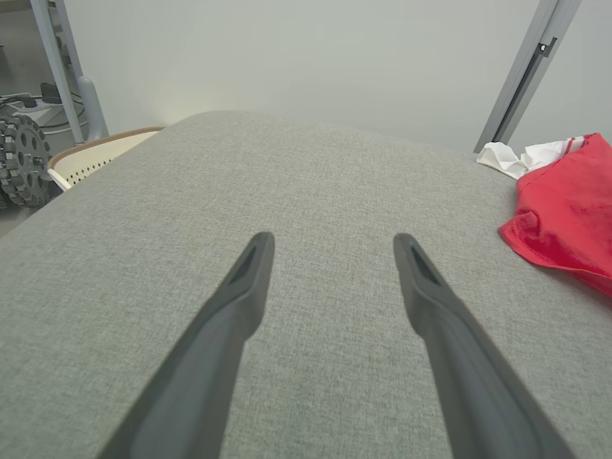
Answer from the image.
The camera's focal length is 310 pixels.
The estimated depth of point x=308, y=65 from the camera is 677 millimeters.
Measured in 3D, the distance from point x=11, y=106 to point x=278, y=297 is 1439 millimeters.
The vector from point x=32, y=382 to point x=29, y=123 has a length of 855 millimeters.
In camera coordinates, point x=571, y=342 has a depth of 180 millimeters.
Looking through the camera, point x=29, y=123 is about 769 millimeters away.
